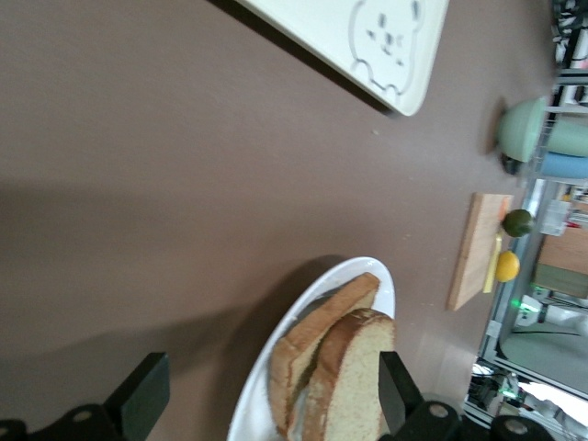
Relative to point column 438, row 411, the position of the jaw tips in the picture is higher.
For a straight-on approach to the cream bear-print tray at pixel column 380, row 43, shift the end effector 0.08 m right and 0.20 m up.
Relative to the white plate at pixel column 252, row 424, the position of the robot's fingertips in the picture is higher.
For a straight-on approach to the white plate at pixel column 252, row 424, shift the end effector 0.02 m left and 0.09 m down.
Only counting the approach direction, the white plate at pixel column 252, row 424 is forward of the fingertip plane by 0.08 m.
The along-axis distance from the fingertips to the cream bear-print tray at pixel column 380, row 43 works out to 0.14 m.
